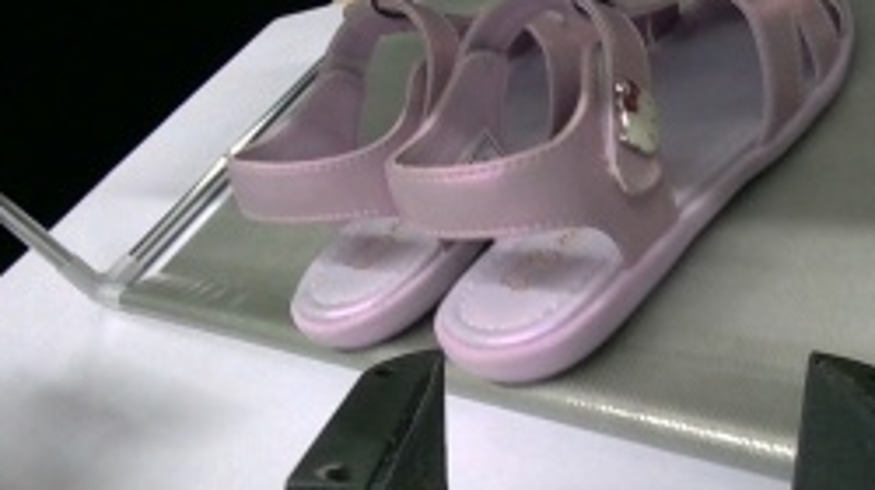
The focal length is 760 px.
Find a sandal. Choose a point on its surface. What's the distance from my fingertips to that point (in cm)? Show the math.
Where the fingertips would meet: at (608, 394), depth: about 11.2 cm
Sandal: at (722, 40), depth: about 25.6 cm
Forward = object depth - fingertip depth = 25.6 - 11.2 = 14.4 cm
Right of the fingertips: about 5.0 cm
Down from the fingertips: about -11.1 cm
Straight-line distance = sqrt(forward^2 + right^2 + down^2) = sqrt(14.4^2 + 5.0^2 + (-11.1)^2) = 18.9 cm
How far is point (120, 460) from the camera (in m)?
0.28
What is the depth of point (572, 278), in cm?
19.1
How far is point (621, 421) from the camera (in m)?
0.18
